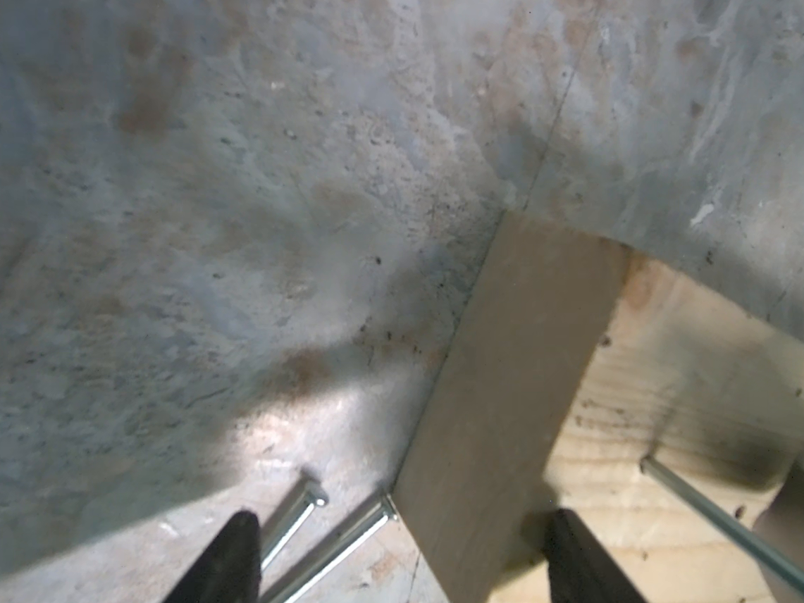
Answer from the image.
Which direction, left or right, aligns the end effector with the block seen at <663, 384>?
right
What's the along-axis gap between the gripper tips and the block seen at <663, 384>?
approx. 16 millimeters
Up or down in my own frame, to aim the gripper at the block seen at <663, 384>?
up
